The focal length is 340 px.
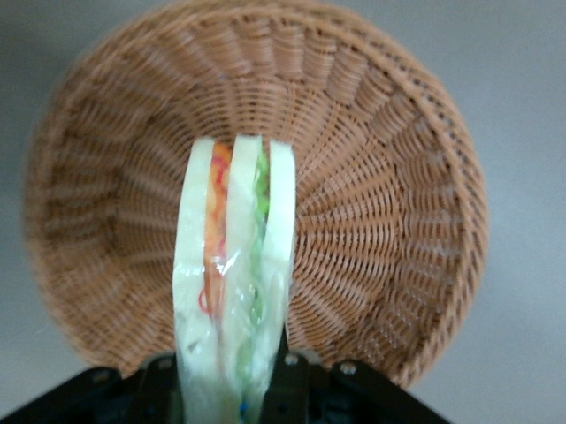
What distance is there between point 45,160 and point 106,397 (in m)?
0.166

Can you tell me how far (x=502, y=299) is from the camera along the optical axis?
278 mm

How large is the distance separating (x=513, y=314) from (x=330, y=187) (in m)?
0.189

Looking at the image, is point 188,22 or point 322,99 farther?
point 322,99

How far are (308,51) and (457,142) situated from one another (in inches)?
4.01

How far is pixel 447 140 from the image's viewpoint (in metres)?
0.193

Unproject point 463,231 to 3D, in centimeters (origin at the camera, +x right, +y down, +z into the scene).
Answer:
(10.8, 0.9, 20.6)

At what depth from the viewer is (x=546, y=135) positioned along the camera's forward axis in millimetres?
247

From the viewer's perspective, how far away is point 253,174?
12.7 cm

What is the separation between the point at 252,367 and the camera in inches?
4.34

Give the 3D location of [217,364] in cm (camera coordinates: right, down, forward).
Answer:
(-2.2, 4.7, 10.9)

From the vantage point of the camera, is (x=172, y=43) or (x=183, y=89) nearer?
(x=172, y=43)

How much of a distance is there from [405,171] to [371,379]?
0.164 metres

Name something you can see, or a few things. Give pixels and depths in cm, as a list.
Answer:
- basket [380, 204]: 24.6 cm
- sandwich [235, 283]: 11.4 cm

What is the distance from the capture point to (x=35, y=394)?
31.2 cm

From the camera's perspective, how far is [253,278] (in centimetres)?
11.5

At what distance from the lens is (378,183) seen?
0.243m
